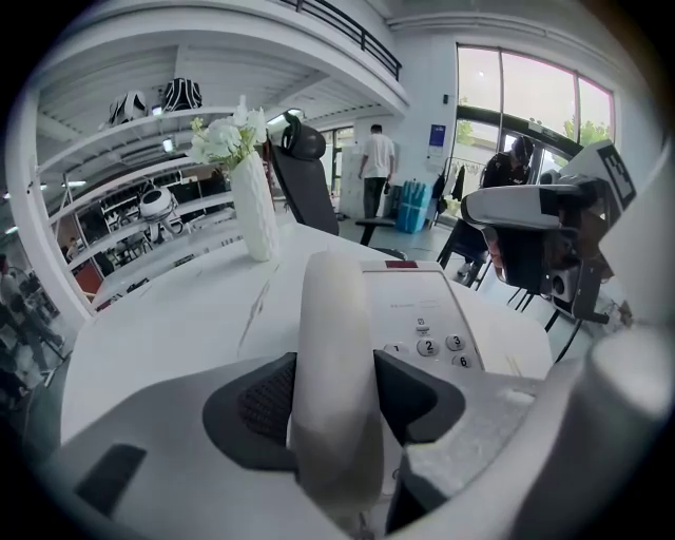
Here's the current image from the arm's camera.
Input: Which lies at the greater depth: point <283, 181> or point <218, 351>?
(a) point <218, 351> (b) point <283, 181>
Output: b
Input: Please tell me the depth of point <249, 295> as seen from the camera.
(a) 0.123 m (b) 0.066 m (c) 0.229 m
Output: c
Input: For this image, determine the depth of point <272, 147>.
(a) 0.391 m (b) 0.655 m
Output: a
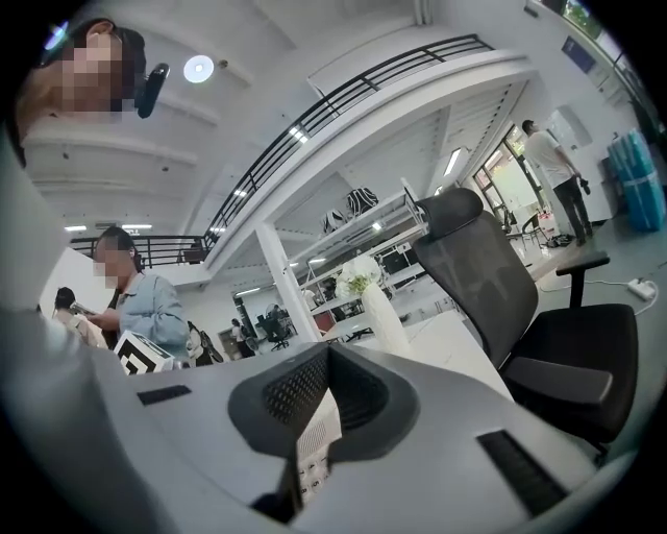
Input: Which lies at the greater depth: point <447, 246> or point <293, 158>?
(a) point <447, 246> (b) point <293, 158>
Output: b
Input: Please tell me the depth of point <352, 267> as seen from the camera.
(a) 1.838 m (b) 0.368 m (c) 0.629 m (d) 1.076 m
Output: b
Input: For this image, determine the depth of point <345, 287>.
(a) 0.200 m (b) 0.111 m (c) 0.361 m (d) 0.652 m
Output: c
